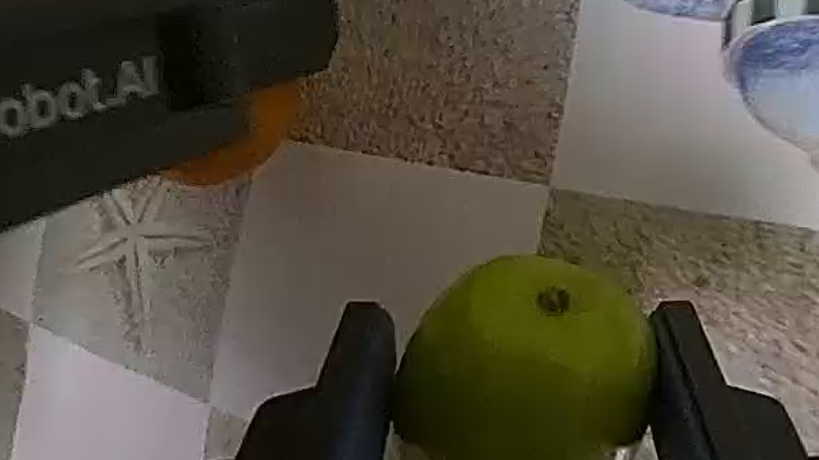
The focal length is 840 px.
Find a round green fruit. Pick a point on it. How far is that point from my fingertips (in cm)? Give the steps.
Where the fingertips would meet: pixel (517, 342), depth: about 12.9 cm
Round green fruit: pixel (514, 408), depth: about 9.7 cm
Forward = object depth - fingertip depth = 9.7 - 12.9 = -3.2 cm
Right of the fingertips: about -0.1 cm
Down from the fingertips: about -0.1 cm
Straight-line distance = sqrt(forward^2 + right^2 + down^2) = sqrt((-3.2)^2 + (-0.1)^2 + (-0.1)^2) = 3.2 cm
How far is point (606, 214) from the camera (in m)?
0.15
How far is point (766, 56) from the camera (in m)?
0.14
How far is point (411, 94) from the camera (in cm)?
16.7
